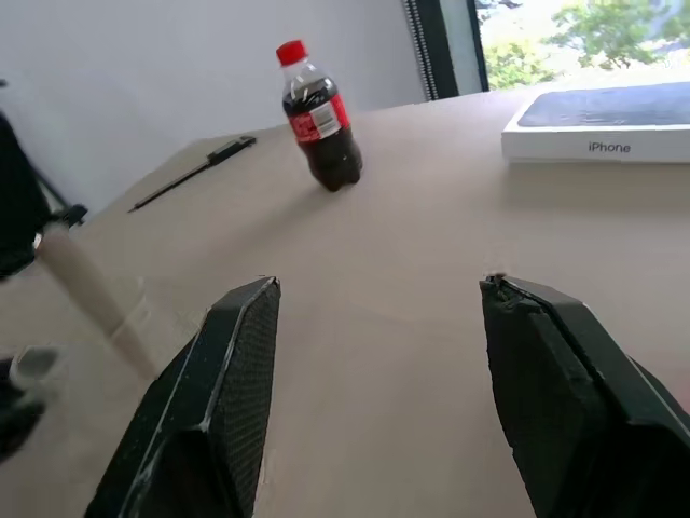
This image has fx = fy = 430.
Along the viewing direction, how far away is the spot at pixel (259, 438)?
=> About 0.08 meters
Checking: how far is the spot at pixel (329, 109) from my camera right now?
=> About 0.42 meters
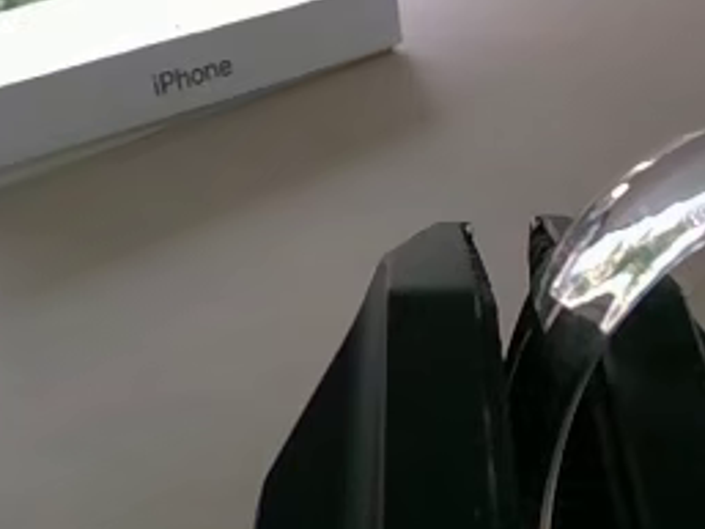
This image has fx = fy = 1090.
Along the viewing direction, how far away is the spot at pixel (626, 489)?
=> About 0.07 meters
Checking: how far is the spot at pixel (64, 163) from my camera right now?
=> About 0.35 meters
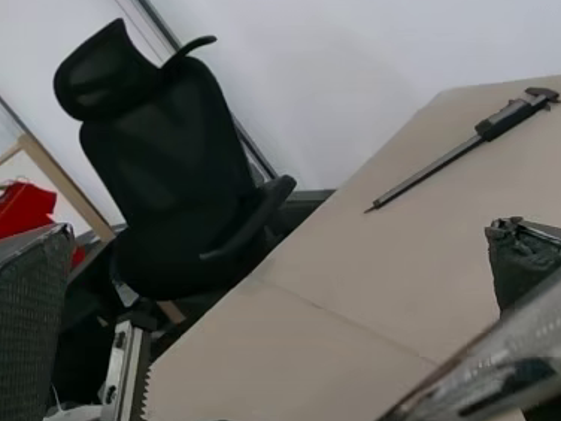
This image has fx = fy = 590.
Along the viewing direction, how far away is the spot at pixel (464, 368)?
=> About 0.08 meters
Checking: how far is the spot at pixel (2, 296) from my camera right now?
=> About 0.07 meters
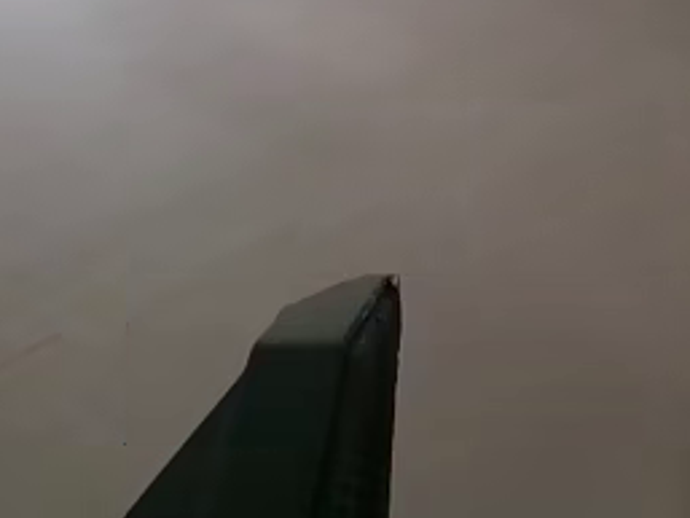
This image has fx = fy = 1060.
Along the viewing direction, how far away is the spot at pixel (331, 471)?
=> About 0.07 meters
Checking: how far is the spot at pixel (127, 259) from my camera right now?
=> About 0.27 meters
